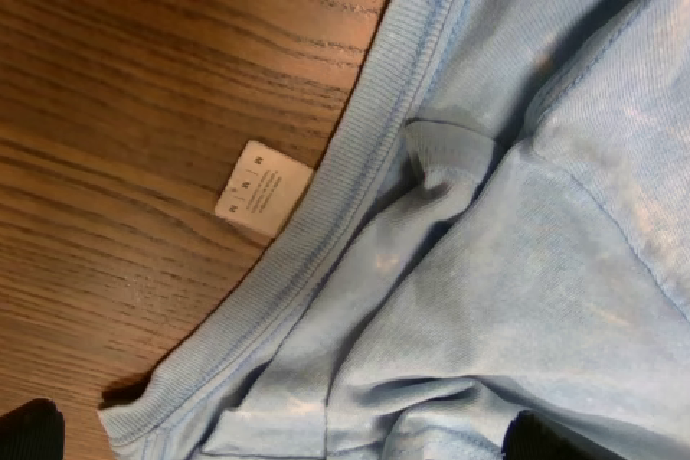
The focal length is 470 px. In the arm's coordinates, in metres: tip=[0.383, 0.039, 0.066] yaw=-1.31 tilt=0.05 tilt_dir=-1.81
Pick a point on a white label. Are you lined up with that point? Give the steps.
White label: at (271, 178)
Spot straight below the gripper: (276, 262)
Offset right in the picture ≈ -0.002 m
Offset up in the picture ≈ 0.028 m
Picture right, in the arm's axes = (cos(yaw), sin(yaw)) = (cos(-1.31), sin(-1.31)) = (0.258, -0.966)
Picture up, in the arm's axes = (-sin(yaw), cos(yaw)) = (0.966, 0.258)
Move = offset right × picture right + offset up × picture up = -0.002 × (0.258, -0.966) + 0.028 × (0.966, 0.258) = (0.027, 0.009) m
New position = tip + move = (0.383, 0.039) + (0.027, 0.009) = (0.410, 0.048) m
Length of the move = √(0.027² + 0.009²) = 0.028 m
Lined up (within 0.02 m)? 0.028 ≥ 0.02, so no
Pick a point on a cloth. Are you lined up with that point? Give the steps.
Cloth: at (497, 274)
Spot straight below the gripper: (276, 262)
Offset right in the picture ≈ 0.069 m
Offset up in the picture ≈ 0.003 m
Picture right, in the arm's axes = (cos(yaw), sin(yaw)) = (cos(-1.31), sin(-1.31)) = (0.258, -0.966)
Picture up, in the arm's axes = (-sin(yaw), cos(yaw)) = (0.966, 0.258)
Move = offset right × picture right + offset up × picture up = 0.069 × (0.258, -0.966) + 0.003 × (0.966, 0.258) = (0.021, -0.066) m
New position = tip + move = (0.383, 0.039) + (0.021, -0.066) = (0.404, -0.027) m
Length of the move = √(0.021² + (-0.066)²) = 0.069 m
Lined up (within 0.02 m)? 0.069 ≥ 0.02, so no
